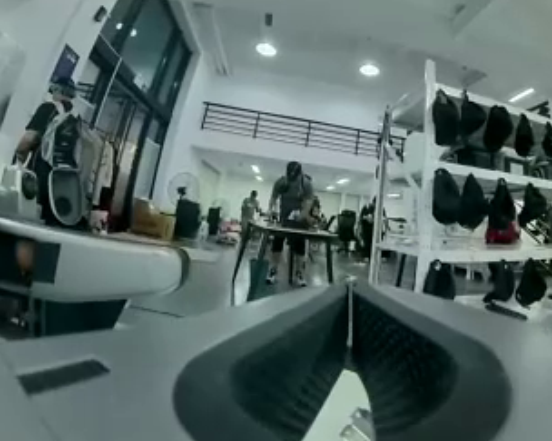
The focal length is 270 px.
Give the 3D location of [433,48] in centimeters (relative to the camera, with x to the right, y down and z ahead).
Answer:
(130.5, -144.3, 175.2)

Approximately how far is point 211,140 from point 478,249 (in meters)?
6.199

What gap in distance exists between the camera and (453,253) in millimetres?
1118

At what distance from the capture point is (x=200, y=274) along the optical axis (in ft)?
11.713

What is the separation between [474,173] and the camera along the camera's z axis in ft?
3.624

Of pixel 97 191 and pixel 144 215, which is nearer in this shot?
pixel 97 191

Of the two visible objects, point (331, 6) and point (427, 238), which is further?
point (331, 6)

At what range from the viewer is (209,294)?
286.9cm

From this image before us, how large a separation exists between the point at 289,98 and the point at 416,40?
4.978 meters

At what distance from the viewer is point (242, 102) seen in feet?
21.395

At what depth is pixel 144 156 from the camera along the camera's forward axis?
5668mm

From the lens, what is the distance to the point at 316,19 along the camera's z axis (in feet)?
5.717

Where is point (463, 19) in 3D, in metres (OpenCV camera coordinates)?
(1.434, -1.545, 1.413)

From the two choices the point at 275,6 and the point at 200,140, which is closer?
the point at 275,6

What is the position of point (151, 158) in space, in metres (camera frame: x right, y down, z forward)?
(-2.777, -1.236, 5.980)

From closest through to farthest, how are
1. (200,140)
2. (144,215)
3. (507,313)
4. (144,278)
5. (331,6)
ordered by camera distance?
(144,278) < (507,313) < (331,6) < (144,215) < (200,140)

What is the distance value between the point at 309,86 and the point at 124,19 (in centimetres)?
436.3

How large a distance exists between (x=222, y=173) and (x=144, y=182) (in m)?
1.931

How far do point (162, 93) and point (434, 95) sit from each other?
19.728ft

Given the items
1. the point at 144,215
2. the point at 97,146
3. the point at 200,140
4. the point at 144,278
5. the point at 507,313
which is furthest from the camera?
the point at 200,140

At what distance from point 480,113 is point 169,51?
6300 millimetres

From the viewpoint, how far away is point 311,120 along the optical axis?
651.8 cm

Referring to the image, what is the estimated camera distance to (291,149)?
6.442 m
